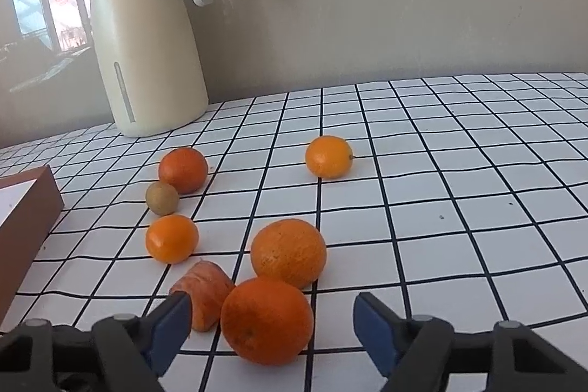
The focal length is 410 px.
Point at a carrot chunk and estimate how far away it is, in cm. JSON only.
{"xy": [202, 294], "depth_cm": 19.0}
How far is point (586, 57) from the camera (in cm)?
46.7
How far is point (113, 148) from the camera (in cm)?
49.0
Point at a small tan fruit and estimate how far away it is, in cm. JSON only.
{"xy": [161, 198], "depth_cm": 29.8}
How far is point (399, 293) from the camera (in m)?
0.20
